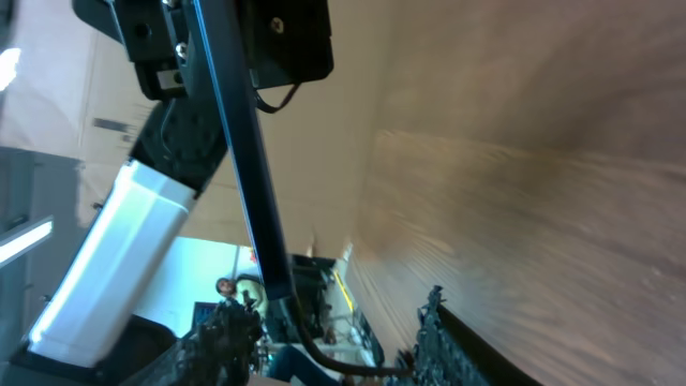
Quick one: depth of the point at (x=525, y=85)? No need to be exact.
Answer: Estimated at 43 centimetres.
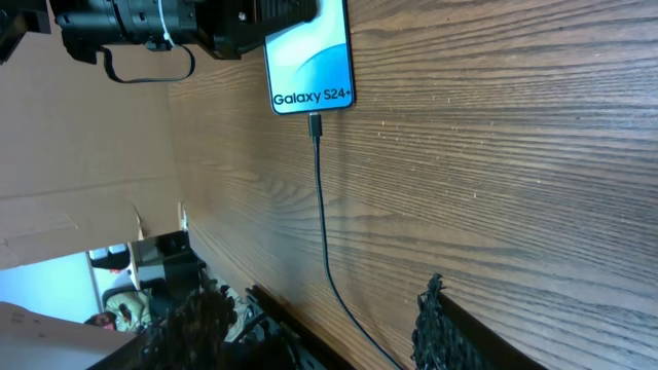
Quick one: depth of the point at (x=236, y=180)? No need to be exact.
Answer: Estimated at 57 centimetres.
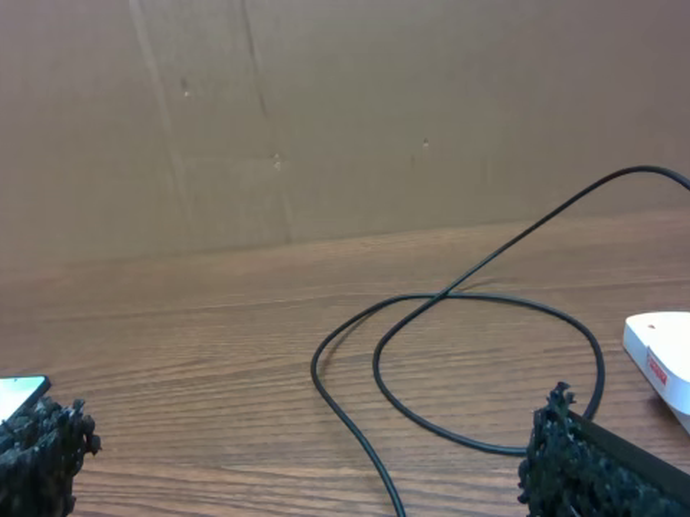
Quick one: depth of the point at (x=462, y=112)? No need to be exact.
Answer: Estimated at 56 centimetres.
